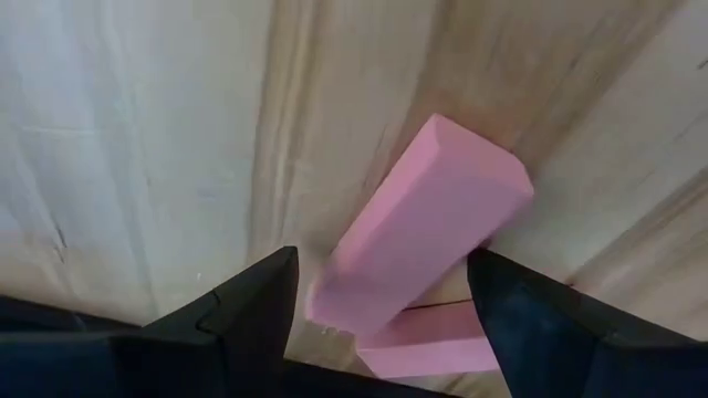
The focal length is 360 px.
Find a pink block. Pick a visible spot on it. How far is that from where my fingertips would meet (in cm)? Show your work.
Where the fingertips would meet: pixel (389, 264), depth ≈ 11.0 cm
Pink block: pixel (456, 188), depth ≈ 7.3 cm
Ahead = object depth − fingertip depth = 7.3 − 11.0 = -3.7 cm
Right of the fingertips ≈ 1.0 cm
Down from the fingertips ≈ -2.2 cm
Total distance = √(ahead² + right² + down²) = √((-3.7)² + 1.0² + (-2.2)²) = 4.4 cm
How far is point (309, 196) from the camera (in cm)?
9.7
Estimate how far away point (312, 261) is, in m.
0.116
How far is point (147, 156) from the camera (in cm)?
9.2
